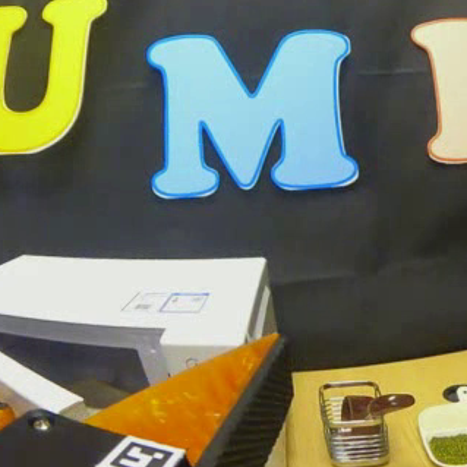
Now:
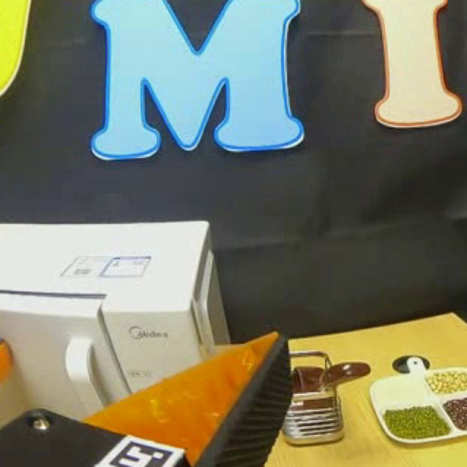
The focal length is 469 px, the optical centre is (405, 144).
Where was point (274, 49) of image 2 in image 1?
[327, 89]
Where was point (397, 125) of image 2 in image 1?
[450, 161]
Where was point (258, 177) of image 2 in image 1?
[314, 215]
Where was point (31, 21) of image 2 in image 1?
[89, 65]
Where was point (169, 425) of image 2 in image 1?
on the gripper
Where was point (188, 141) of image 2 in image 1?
[245, 180]
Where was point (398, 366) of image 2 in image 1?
[448, 395]
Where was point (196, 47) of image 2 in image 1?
[251, 89]
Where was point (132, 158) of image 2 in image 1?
[192, 197]
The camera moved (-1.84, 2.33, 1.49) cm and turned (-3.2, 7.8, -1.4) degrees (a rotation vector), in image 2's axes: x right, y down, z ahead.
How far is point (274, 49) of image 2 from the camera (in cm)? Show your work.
Match in image 1: (327, 89)
Lens distortion: too large to triangulate
Estimated depth: about 74.5 cm
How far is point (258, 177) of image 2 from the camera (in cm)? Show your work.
Match in image 1: (314, 215)
Lens distortion: too large to triangulate
Estimated depth: about 72.9 cm
